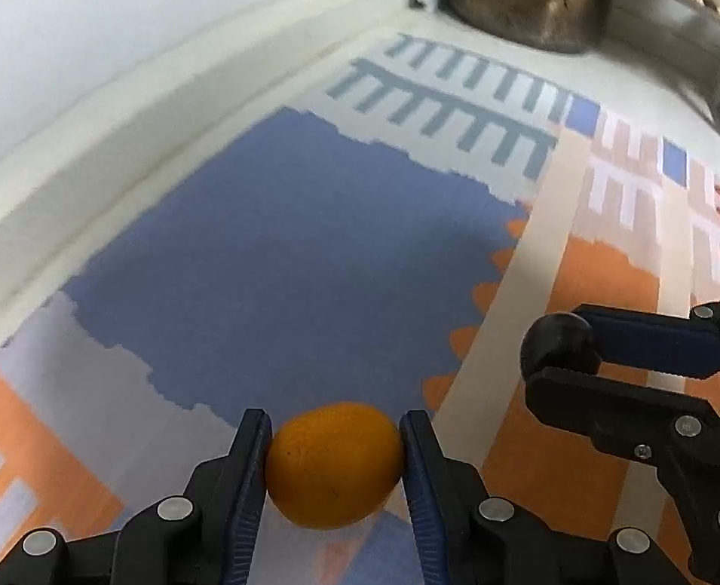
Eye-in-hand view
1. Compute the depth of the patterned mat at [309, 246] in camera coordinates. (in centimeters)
Its depth is about 22.3 cm.
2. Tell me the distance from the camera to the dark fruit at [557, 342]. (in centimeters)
Approximately 12.7 cm.
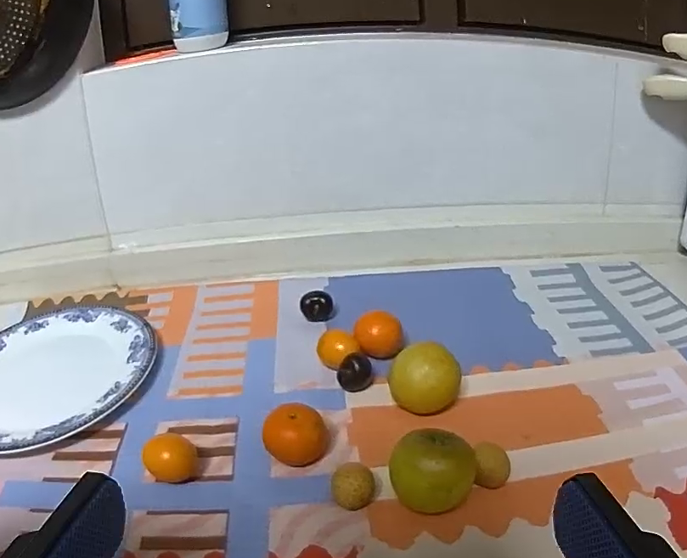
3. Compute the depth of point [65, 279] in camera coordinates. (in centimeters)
Its depth is about 55.1 cm.
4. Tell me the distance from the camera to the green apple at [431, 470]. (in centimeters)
Approximately 26.2 cm.
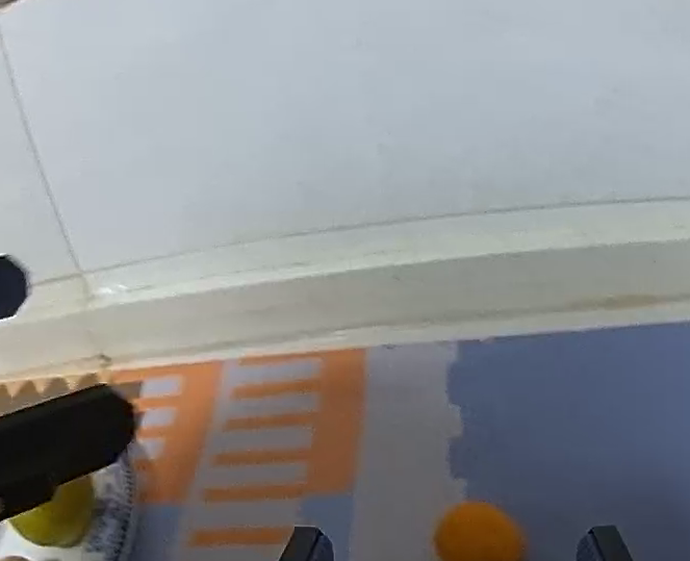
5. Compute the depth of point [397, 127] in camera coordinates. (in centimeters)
Its depth is about 34.2 cm.
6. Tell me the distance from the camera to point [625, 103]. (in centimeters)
Approximately 31.7 cm.
